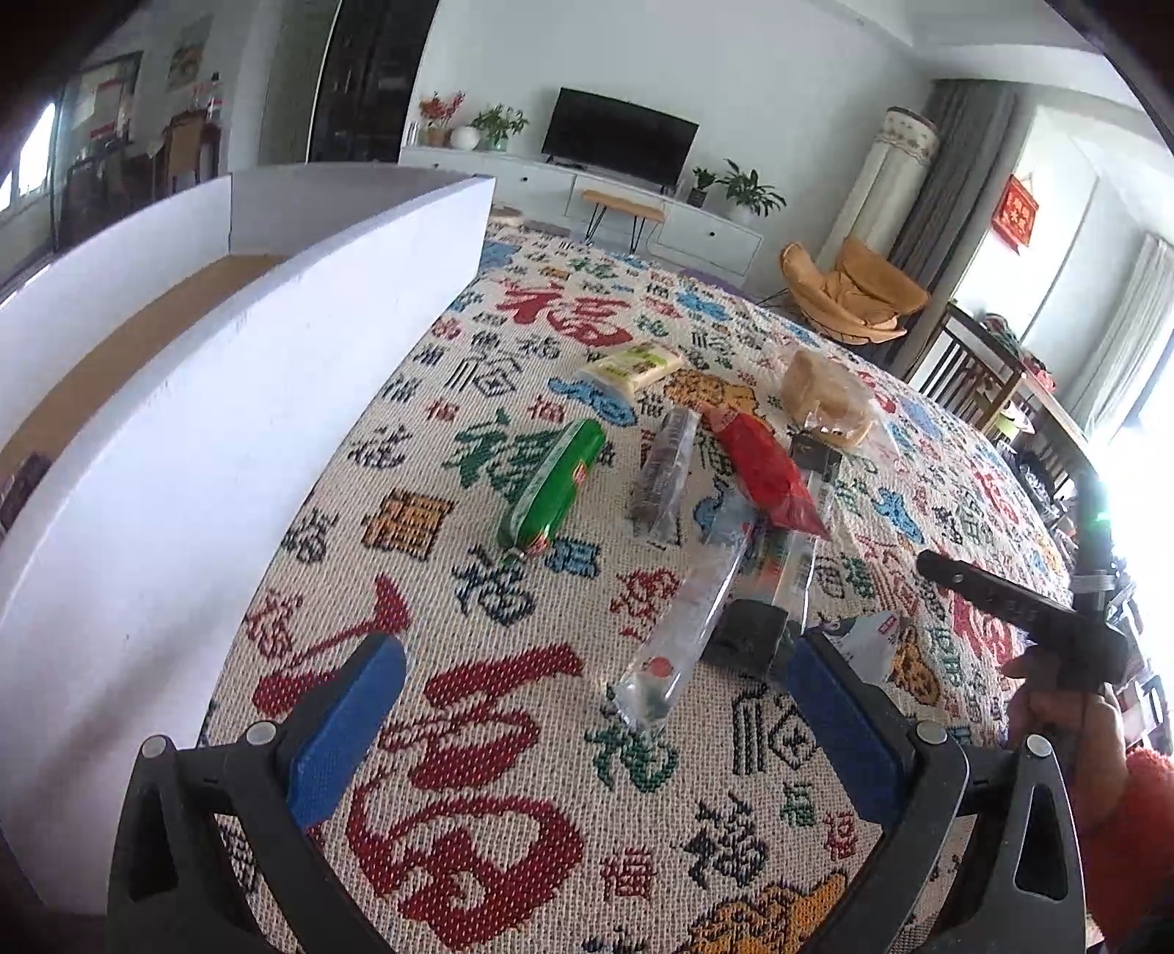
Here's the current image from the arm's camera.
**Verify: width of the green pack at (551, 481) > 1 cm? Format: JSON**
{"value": true}

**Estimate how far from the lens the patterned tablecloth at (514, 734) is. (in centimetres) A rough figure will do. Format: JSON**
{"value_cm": 14}

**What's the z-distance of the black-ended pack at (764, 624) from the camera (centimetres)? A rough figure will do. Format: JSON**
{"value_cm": 18}

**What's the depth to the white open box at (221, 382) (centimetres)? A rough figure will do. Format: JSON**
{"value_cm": 9}

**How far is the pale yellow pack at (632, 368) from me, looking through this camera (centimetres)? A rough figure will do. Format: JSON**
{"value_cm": 30}

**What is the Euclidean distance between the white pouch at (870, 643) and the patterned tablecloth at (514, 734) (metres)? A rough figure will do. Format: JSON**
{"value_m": 0.15}

